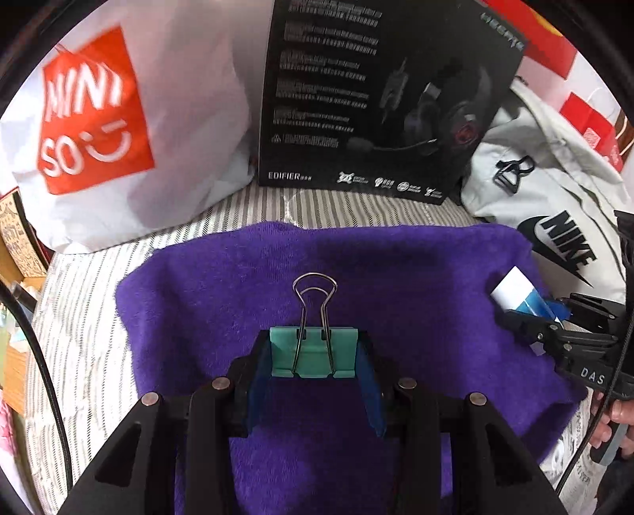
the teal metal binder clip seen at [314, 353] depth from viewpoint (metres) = 0.11
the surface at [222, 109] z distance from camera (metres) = 0.12
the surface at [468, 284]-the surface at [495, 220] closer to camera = surface at [468, 284]
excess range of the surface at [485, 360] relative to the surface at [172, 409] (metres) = 0.08
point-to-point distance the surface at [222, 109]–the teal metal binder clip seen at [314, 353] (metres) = 0.16
